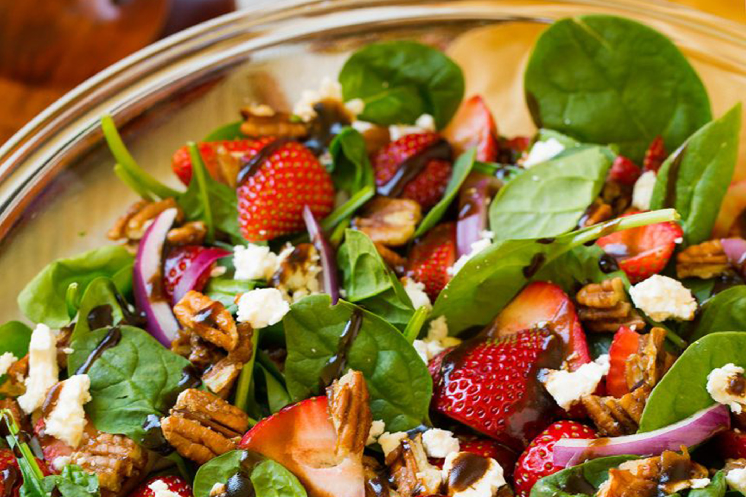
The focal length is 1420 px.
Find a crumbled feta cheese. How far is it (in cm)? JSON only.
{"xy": [40, 368], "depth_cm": 42.0}
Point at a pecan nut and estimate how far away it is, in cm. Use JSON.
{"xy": [204, 425], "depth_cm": 40.2}
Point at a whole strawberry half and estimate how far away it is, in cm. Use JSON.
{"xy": [500, 384], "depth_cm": 40.4}
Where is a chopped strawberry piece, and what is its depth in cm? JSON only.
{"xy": [433, 258], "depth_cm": 45.3}
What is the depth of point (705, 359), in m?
0.394
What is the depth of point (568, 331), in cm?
42.1
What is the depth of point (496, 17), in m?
0.530
